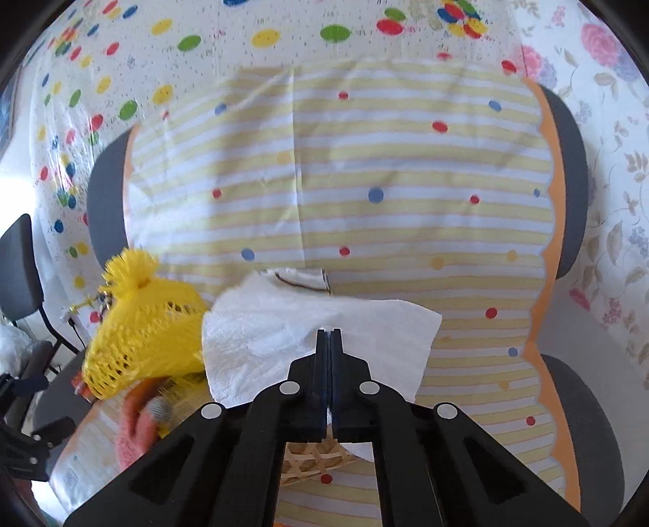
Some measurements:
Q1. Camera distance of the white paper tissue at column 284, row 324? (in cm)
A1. 13.2

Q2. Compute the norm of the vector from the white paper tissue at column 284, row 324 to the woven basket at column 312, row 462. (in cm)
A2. 10.5

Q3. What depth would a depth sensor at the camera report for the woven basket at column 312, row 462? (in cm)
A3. 13.9

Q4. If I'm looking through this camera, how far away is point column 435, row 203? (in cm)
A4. 21.8

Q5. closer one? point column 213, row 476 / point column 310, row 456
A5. point column 213, row 476

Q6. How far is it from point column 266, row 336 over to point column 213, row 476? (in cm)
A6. 8.9

